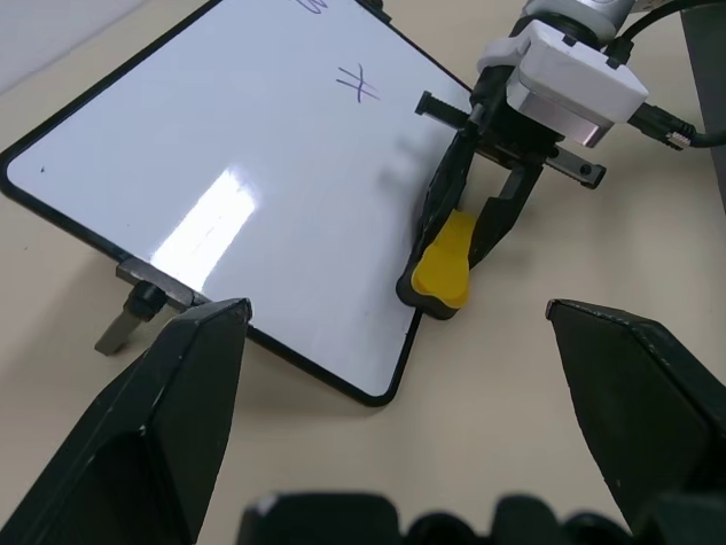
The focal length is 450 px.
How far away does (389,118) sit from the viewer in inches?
12.15

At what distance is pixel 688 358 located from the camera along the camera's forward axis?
0.068 meters

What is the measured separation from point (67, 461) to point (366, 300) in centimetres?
18.6

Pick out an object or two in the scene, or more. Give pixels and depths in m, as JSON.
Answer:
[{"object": "yellow eraser", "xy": [442, 266], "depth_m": 0.246}]

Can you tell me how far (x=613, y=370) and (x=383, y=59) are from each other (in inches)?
12.39

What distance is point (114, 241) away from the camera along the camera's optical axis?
0.180 m

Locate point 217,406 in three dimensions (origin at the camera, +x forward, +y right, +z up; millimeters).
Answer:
(81, -26, -24)

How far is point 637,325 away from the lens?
0.075 metres

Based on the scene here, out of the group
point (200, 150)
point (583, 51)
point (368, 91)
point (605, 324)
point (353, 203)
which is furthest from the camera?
point (368, 91)

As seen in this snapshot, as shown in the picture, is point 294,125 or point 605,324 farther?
point 294,125

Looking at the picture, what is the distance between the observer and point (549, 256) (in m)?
0.271

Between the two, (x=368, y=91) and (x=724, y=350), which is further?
(x=368, y=91)

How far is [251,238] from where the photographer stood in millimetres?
217

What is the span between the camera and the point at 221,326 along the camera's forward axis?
8.5 cm

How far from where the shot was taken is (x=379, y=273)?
0.248 meters

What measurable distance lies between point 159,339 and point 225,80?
0.701 feet

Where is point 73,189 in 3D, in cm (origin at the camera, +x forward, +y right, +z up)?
(18.1, -11.7, 3.3)

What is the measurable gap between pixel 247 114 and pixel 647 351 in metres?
0.228
